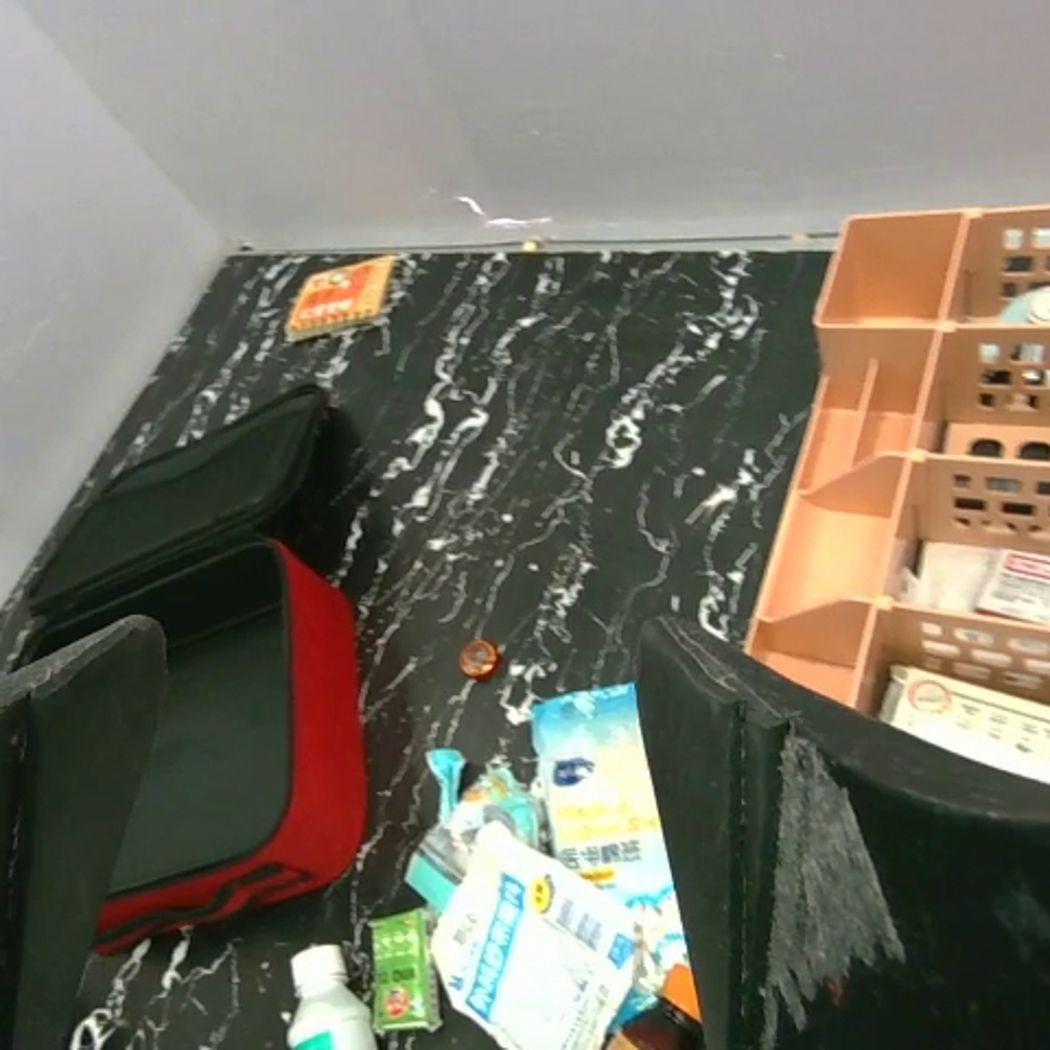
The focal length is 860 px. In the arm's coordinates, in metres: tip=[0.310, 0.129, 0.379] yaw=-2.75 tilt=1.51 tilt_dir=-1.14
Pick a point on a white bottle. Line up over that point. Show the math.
White bottle: pixel (320, 1000)
Spot straight below the gripper: (759, 952)
Offset right in the picture ≈ -0.227 m
Offset up in the picture ≈ -0.010 m
Picture right, in the arm's axes = (cos(yaw), sin(yaw)) = (cos(-2.75), sin(-2.75)) = (-0.924, -0.382)
Picture up, in the arm's axes = (-sin(yaw), cos(yaw)) = (0.382, -0.924)
Move = offset right × picture right + offset up × picture up = -0.227 × (-0.924, -0.382) + (-0.010) × (0.382, -0.924) = (0.206, 0.096) m
Goal = tip + move = (0.310, 0.129) + (0.206, 0.096) = (0.516, 0.225) m
Length of the move = √(0.206² + 0.096²) = 0.227 m
Lined up before moving (within 0.02 m)? 0.227 ≥ 0.02, so no
